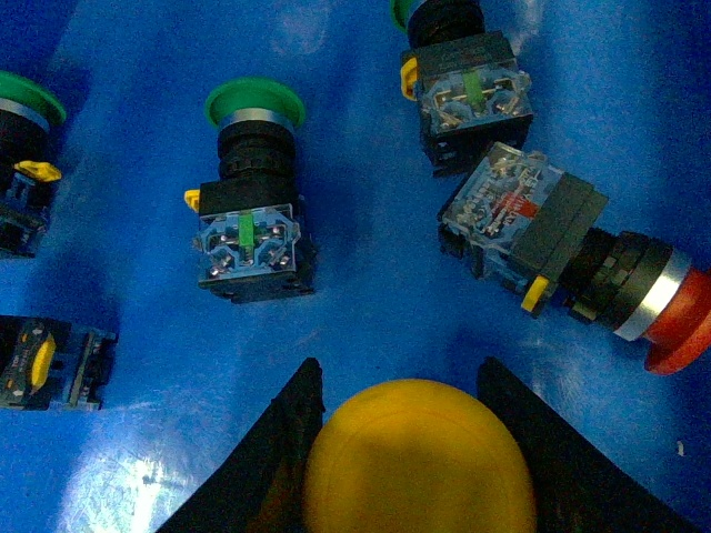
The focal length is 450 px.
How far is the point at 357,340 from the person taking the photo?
155 millimetres

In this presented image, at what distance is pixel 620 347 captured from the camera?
140 mm

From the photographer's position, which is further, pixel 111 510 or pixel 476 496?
pixel 111 510

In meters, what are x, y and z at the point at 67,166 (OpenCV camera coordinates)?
(-0.135, -0.050, 0.206)

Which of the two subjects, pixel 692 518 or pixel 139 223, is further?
pixel 139 223

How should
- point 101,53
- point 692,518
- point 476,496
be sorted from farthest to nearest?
point 101,53 > point 692,518 > point 476,496

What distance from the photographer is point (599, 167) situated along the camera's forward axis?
0.534ft

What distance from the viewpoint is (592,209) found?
0.125m

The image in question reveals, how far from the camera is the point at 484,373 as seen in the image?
0.093 meters

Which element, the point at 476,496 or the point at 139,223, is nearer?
the point at 476,496

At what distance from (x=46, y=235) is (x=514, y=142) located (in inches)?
7.78

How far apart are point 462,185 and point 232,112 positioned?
0.088 meters

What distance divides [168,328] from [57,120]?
12.6 centimetres

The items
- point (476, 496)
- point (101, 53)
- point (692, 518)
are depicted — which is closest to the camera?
point (476, 496)

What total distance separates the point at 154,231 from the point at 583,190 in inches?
6.33

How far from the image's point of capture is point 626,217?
0.155 metres

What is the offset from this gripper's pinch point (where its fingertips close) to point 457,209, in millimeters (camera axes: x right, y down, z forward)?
(22, -41, 33)

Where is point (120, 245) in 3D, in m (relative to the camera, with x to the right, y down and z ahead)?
(-0.098, -0.011, 0.185)

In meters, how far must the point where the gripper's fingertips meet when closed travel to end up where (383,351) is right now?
0.050

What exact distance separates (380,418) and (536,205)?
8.6cm

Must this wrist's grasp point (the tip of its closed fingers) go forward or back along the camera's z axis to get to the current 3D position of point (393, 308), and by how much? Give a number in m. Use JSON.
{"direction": "forward", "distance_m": 0.055}

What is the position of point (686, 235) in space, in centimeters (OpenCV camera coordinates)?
(11.2, -1.2, 14.9)

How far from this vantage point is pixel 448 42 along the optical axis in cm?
15.3

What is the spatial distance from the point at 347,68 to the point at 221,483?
185 millimetres

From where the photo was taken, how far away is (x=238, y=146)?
0.520 ft

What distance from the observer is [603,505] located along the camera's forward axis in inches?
2.38

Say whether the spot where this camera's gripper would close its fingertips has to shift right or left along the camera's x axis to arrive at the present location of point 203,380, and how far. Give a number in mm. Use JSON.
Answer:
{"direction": "left", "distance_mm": 63}
